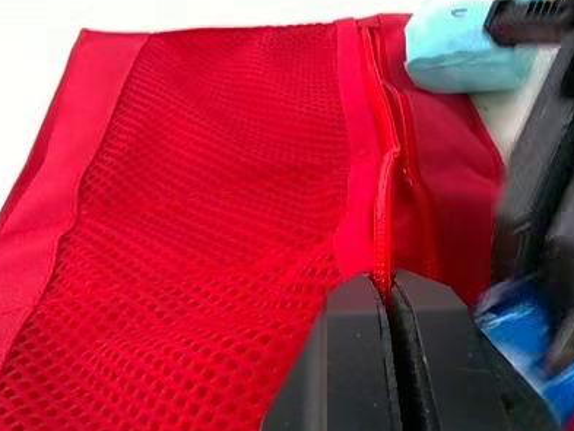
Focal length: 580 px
| closest to lens, the spot at x=383, y=414 or the spot at x=211, y=287 | the spot at x=383, y=414 |
| the spot at x=412, y=121 distance from lens | 7 inches |
| the spot at x=28, y=170 distance from viewpoint | 9 inches |
| the spot at x=202, y=98 distance to camera | 9 inches |
